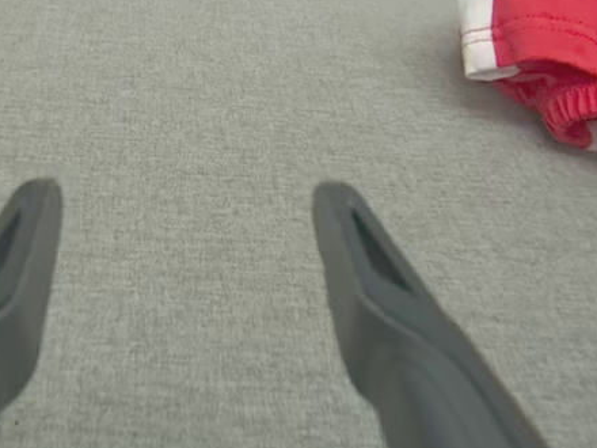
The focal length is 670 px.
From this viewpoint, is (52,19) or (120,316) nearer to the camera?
(120,316)

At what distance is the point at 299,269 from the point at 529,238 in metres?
0.08

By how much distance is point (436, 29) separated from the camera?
33.8 centimetres

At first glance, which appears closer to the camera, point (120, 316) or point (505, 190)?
point (120, 316)

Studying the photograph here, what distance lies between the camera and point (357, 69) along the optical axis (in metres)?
0.29

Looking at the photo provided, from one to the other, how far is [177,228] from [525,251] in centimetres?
11.1

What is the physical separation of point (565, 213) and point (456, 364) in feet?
0.60

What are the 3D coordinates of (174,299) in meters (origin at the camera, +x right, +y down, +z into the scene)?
(-0.034, 0.020, 0.183)

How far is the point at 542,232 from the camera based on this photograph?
0.760 ft

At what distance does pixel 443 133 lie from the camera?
0.863 ft

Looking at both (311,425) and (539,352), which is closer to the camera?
(311,425)

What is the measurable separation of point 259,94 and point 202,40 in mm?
52

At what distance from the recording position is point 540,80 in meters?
0.27

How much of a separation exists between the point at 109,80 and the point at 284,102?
7.0 cm

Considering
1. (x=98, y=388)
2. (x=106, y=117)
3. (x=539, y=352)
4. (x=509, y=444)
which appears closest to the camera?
(x=509, y=444)

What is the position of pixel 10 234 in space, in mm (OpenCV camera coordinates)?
(-39, 1, 88)

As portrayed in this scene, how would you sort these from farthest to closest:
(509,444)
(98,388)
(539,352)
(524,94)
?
(524,94)
(539,352)
(98,388)
(509,444)

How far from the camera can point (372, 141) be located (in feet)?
0.83

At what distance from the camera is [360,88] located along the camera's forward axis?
0.913 ft

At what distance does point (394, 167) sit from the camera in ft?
0.79

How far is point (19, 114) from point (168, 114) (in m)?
0.05

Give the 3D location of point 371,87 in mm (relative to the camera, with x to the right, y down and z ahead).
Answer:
(31, -58, 282)

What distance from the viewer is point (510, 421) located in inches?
2.76
